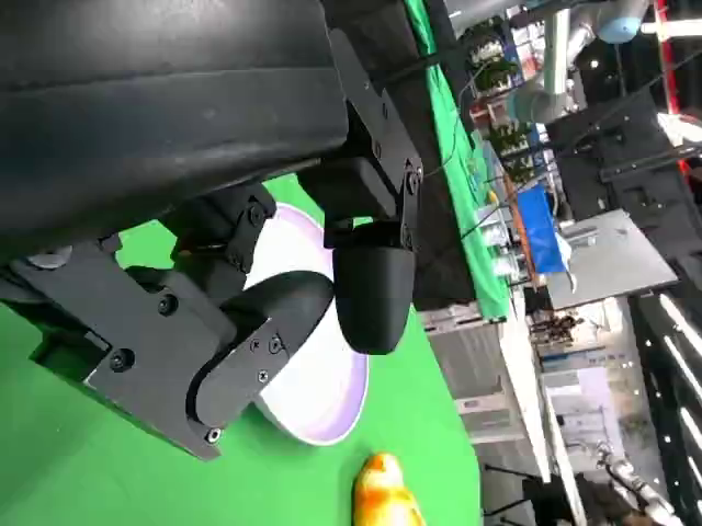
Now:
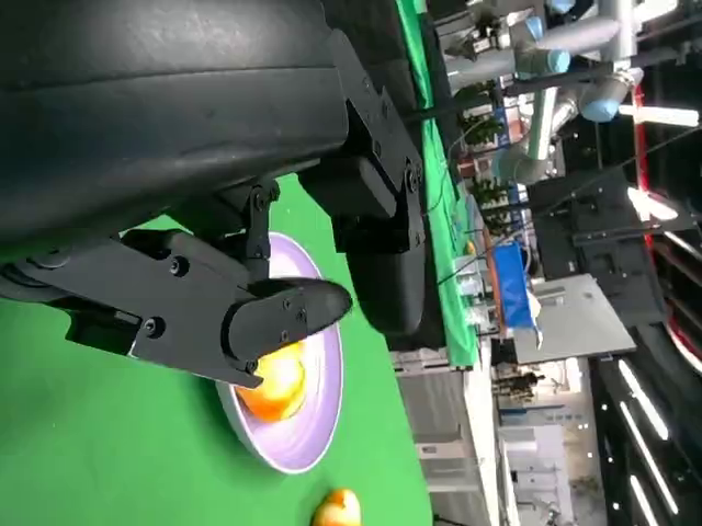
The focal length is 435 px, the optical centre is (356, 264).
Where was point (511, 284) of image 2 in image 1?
[539, 229]
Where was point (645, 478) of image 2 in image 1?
[696, 409]
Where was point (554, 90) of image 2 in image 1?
[566, 14]
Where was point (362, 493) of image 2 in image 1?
[403, 456]
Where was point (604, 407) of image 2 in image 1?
[648, 343]
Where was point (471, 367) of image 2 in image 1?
[504, 318]
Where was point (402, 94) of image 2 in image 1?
[401, 43]
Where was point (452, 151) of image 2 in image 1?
[462, 97]
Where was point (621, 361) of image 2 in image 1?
[662, 295]
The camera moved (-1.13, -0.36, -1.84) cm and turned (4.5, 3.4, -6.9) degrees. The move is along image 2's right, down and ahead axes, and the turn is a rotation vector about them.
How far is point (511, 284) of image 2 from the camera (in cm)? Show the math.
In image 1: (539, 229)
Lens distortion: small
Corrected for the turn = (539, 229) rotated by (-4.5, -3.4, 6.9) degrees = (510, 284)
Disparity in x = 510 - 511 = -1 px, too small to triangulate
Depth ≈ 117.7 cm
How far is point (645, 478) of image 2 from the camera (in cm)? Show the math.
In image 1: (696, 409)
Lens distortion: small
Corrected for the turn = (696, 409) rotated by (-4.5, -3.4, 6.9) degrees = (645, 479)
Disparity in y = 479 - 478 = 1 px, too small to triangulate
Depth ≈ 437.5 cm
